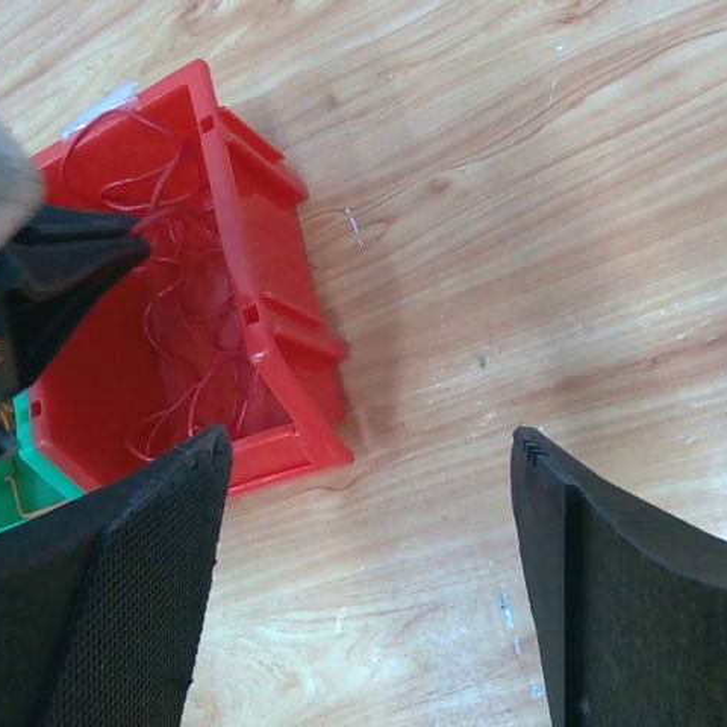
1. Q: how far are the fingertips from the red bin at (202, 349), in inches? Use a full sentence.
The red bin at (202, 349) sits 8.8 inches from the gripper's fingertips.
